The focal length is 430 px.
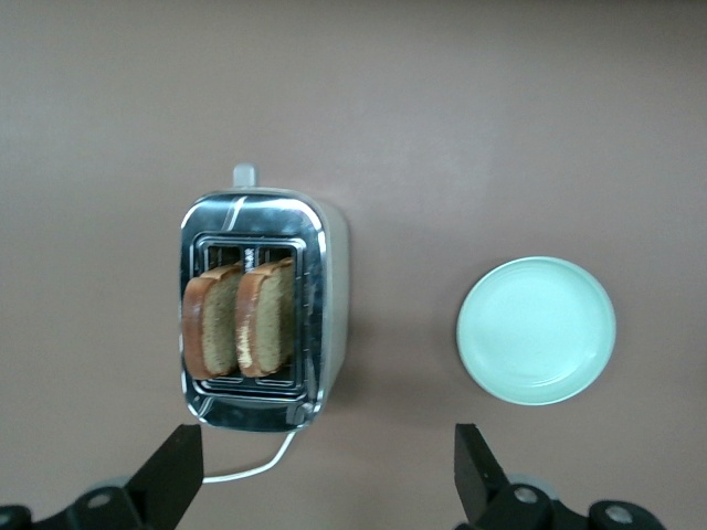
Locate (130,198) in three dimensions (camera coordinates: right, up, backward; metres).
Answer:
(-0.328, 0.104, -0.618)

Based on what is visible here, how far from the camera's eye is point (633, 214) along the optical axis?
0.550 meters

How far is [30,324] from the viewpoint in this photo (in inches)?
25.76

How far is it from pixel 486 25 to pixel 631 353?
472 mm

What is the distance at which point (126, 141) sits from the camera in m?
0.610

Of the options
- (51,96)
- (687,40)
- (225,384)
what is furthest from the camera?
(51,96)

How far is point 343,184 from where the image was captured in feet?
1.921

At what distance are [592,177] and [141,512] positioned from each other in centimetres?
59.9

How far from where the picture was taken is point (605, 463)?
23.08 inches

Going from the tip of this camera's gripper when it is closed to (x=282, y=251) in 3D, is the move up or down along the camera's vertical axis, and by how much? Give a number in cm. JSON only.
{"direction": "up", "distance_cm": 8.2}

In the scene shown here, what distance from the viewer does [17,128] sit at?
0.624 meters

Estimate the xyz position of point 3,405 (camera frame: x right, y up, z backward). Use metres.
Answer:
(-0.560, -0.216, -0.674)

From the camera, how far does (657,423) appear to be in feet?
1.882

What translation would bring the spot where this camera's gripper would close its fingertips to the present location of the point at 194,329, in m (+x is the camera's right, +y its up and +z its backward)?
(-0.135, 0.009, -0.217)

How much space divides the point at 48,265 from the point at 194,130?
30.8 cm

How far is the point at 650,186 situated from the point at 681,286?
13.8 cm

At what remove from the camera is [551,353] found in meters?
0.572

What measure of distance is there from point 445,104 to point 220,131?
1.017 ft

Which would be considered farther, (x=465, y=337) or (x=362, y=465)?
(x=362, y=465)

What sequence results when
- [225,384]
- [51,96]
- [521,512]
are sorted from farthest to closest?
1. [51,96]
2. [225,384]
3. [521,512]

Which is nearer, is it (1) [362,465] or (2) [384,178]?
(2) [384,178]

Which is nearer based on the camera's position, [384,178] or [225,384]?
[225,384]

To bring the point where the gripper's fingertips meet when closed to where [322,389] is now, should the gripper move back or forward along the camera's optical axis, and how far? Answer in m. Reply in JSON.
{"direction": "forward", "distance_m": 0.268}

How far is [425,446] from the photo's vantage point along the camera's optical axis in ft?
2.003

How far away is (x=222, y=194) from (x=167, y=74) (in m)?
0.297

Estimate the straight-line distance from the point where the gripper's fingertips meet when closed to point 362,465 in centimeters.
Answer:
51.1

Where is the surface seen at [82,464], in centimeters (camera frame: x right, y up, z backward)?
(-43.5, -30.8, -67.1)
